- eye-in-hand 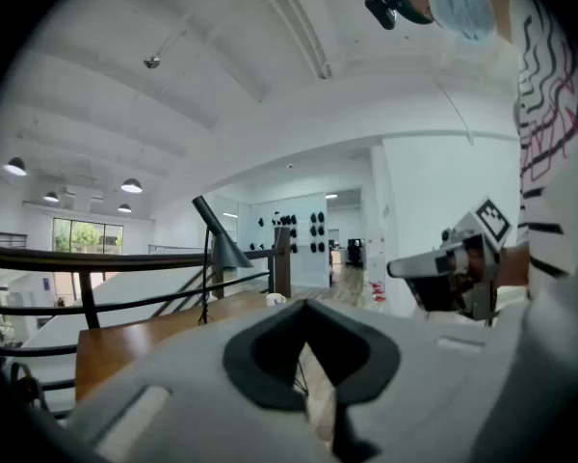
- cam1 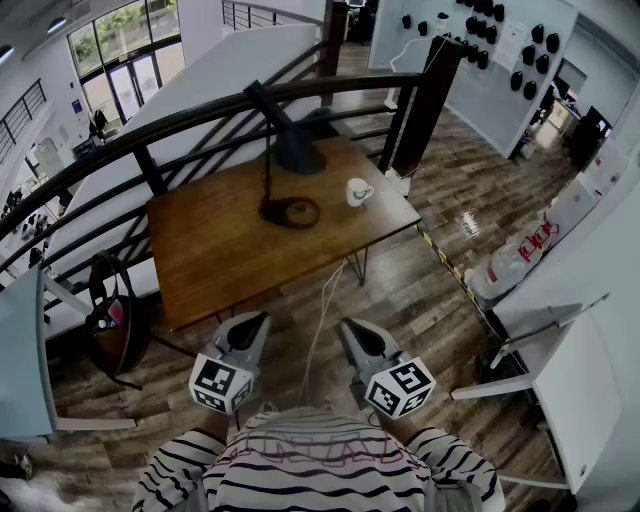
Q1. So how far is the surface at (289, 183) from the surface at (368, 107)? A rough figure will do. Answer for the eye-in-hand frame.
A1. about 3.0 metres

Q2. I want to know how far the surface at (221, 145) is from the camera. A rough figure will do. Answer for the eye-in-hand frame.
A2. about 2.5 metres

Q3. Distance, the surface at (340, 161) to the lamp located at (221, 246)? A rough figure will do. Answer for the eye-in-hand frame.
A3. about 3.9 metres

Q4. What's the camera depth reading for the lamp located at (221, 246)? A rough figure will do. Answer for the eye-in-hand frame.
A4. about 0.5 metres

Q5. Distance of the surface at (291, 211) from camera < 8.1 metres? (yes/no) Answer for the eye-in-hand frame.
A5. yes

